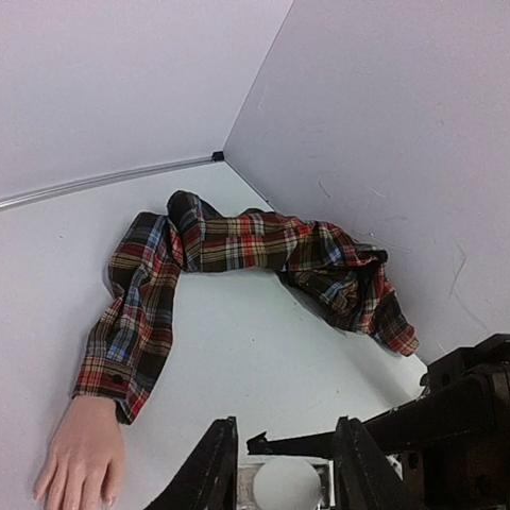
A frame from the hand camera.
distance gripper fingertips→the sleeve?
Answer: About 15.6 in.
